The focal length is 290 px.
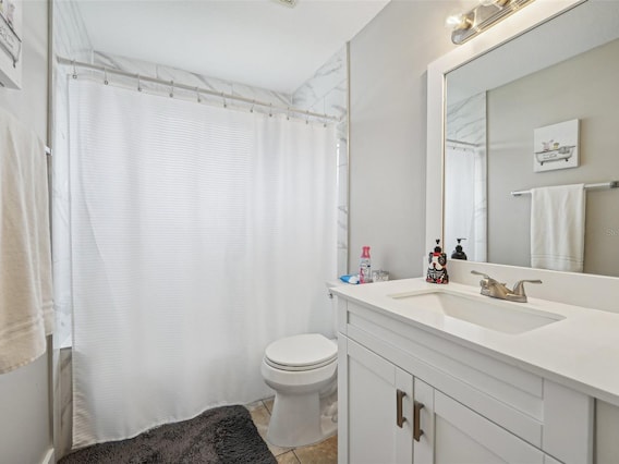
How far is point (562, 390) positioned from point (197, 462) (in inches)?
60.2

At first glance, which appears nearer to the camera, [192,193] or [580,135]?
[580,135]

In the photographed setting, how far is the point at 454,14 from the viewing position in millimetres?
1217

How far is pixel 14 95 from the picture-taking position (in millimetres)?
974

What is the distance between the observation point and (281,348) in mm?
1634

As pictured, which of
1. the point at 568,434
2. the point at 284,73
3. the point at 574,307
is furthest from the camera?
the point at 284,73

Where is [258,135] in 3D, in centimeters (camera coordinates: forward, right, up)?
(182, -33, 61)

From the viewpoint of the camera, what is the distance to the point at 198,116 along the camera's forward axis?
5.35ft

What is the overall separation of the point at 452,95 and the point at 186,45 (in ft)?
5.56

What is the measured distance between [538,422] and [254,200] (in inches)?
62.1

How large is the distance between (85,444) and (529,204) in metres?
2.27

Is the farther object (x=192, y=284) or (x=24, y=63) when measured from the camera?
(x=192, y=284)

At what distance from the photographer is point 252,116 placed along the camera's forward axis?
5.89ft

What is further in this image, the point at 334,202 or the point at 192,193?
the point at 334,202

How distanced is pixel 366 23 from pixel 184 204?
5.01 ft

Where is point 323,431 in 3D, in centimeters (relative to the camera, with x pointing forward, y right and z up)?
(160, 7, -110)

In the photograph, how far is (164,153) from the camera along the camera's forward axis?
5.11 feet

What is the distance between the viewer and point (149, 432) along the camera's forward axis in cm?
153

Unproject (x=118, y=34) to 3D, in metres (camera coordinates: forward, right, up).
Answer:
(1.78, -1.21, 1.25)

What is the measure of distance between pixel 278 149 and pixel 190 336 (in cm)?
126

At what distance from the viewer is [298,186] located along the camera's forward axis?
196cm

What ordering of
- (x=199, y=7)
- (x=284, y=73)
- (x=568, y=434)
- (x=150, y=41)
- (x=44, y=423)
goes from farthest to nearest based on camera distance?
1. (x=284, y=73)
2. (x=150, y=41)
3. (x=199, y=7)
4. (x=44, y=423)
5. (x=568, y=434)

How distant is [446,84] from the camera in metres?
1.32
